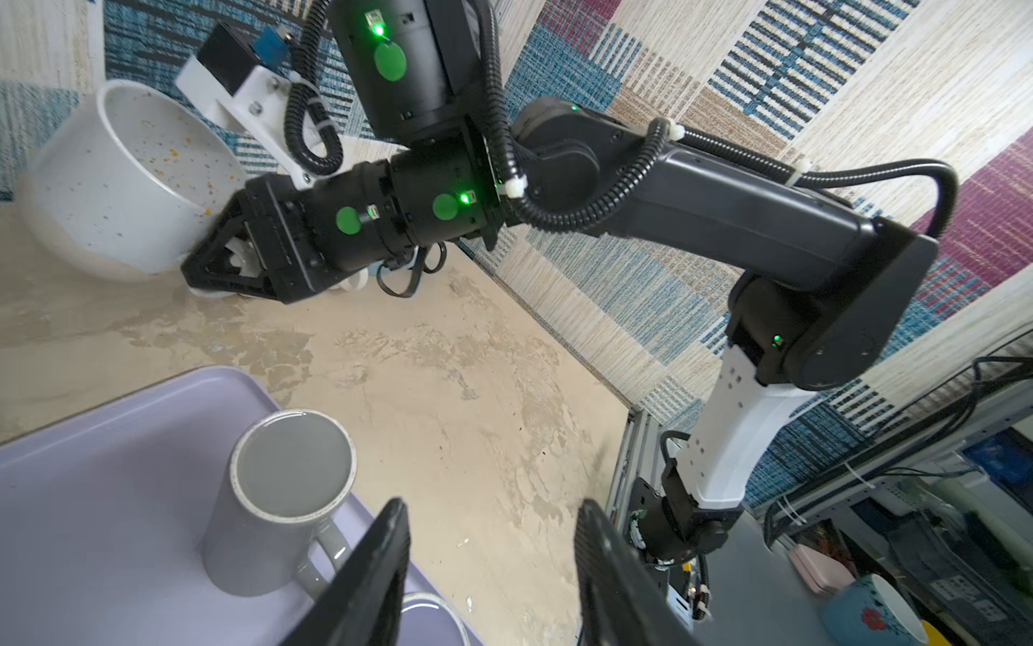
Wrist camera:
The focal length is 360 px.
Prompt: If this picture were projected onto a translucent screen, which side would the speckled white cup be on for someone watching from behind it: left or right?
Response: right

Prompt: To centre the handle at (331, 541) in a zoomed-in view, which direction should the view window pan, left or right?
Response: left

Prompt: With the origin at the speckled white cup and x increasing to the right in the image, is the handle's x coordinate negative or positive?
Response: positive

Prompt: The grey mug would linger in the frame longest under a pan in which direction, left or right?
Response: left

